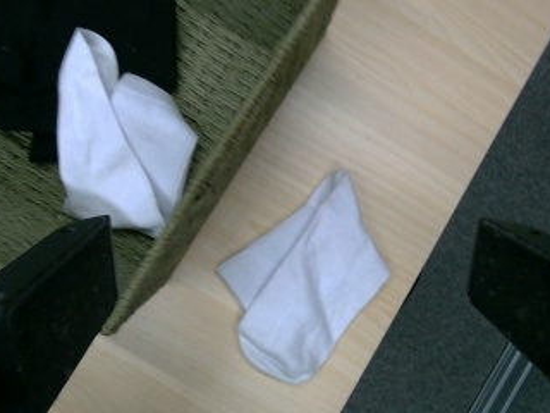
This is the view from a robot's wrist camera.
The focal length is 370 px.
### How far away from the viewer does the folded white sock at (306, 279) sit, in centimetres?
Estimated at 31.1 centimetres.

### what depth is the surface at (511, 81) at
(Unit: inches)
It's about 13.0 inches away.

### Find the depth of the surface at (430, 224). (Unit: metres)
I'd estimate 0.321 metres.

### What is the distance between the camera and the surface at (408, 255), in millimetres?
About 319 millimetres.

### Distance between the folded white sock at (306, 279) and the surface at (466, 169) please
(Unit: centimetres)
Estimated: 16.6 centimetres.

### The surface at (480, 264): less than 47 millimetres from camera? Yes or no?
no

